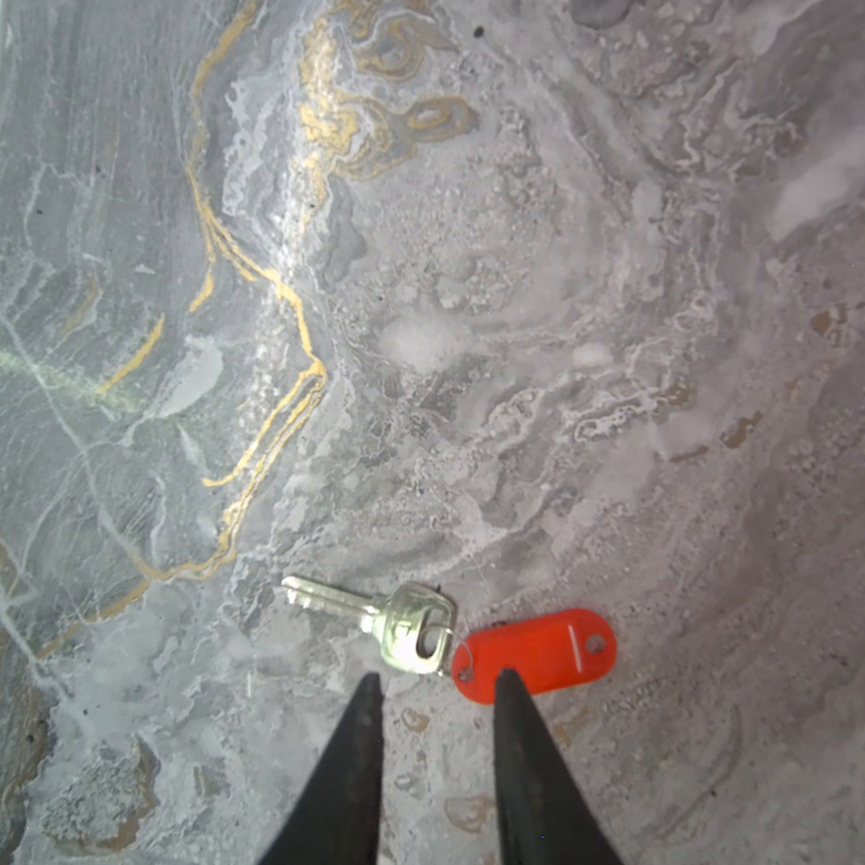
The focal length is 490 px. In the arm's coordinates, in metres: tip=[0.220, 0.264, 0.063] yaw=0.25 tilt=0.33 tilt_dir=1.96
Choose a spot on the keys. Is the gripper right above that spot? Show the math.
Keys: pixel (393, 626)
Where the gripper would land: (440, 575)
Error right in the picture ≈ -0.014 m
Error up in the picture ≈ -0.015 m
Picture right, in the arm's axes = (cos(yaw), sin(yaw)) = (cos(0.25), sin(0.25)) = (0.969, 0.247)
Picture up, in the arm's axes = (-sin(yaw), cos(yaw)) = (-0.247, 0.969)
Move = error right * picture right + error up * picture up = -0.014 * (0.969, 0.247) + (-0.015) * (-0.247, 0.969) = (-0.010, -0.018) m
Goal = tip + move = (0.220, 0.264) + (-0.010, -0.018) = (0.210, 0.246) m
Distance to move = sqrt((-0.010)^2 + (-0.018)^2) = 0.021 m
Lined up (within 0.02 m)? 0.021 >= 0.02, so no
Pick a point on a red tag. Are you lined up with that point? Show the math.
Red tag: pixel (539, 650)
Where the gripper would land: (440, 575)
Error right in the picture ≈ 0.029 m
Error up in the picture ≈ -0.020 m
Picture right, in the arm's axes = (cos(yaw), sin(yaw)) = (cos(0.25), sin(0.25)) = (0.969, 0.247)
Picture up, in the arm's axes = (-sin(yaw), cos(yaw)) = (-0.247, 0.969)
Move = error right * picture right + error up * picture up = 0.029 * (0.969, 0.247) + (-0.020) * (-0.247, 0.969) = (0.033, -0.012) m
Goal = tip + move = (0.220, 0.264) + (0.033, -0.012) = (0.253, 0.252) m
Distance to move = sqrt(0.033^2 + (-0.012)^2) = 0.035 m
Lined up (within 0.02 m)? 0.035 >= 0.02, so no
